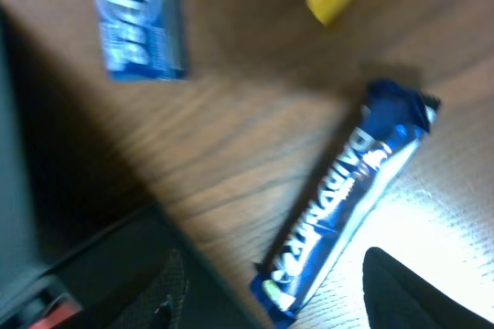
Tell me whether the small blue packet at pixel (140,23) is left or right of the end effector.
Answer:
Hmm, left.
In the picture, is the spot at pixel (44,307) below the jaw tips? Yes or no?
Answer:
Yes.
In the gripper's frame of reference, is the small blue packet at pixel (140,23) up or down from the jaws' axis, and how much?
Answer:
74 millimetres up in the wrist view.
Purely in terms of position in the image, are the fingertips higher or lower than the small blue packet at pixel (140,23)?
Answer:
The fingertips are lower in the image.
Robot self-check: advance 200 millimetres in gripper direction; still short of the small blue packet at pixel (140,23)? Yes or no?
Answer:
no
